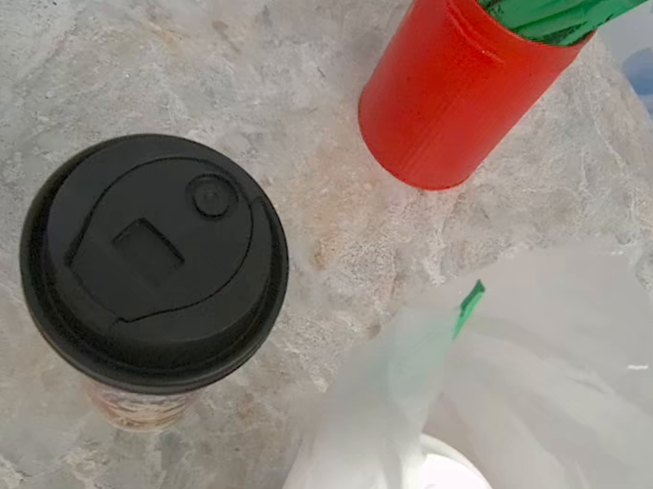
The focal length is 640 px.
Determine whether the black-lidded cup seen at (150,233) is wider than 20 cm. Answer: No
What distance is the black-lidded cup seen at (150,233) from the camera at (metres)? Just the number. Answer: 0.212
